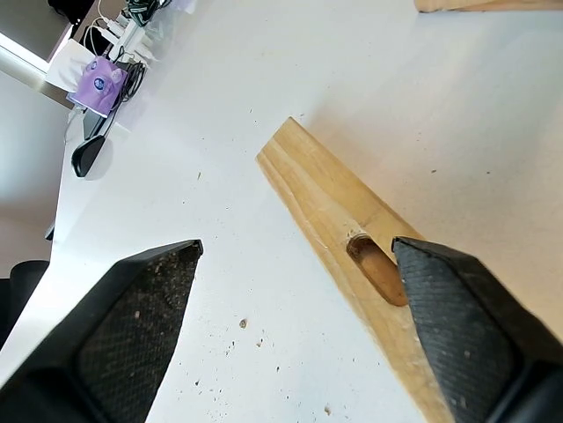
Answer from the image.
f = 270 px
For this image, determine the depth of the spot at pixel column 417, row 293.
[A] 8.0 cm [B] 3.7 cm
[A] 8.0 cm

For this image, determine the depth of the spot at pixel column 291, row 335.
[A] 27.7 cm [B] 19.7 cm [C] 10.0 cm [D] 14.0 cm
[D] 14.0 cm

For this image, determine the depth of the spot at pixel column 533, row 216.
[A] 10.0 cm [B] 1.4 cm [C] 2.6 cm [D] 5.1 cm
[A] 10.0 cm

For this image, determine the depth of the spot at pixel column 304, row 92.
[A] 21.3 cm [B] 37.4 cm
[A] 21.3 cm

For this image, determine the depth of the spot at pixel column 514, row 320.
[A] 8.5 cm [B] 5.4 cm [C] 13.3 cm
[B] 5.4 cm

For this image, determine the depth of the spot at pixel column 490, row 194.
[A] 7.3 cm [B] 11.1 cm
[B] 11.1 cm

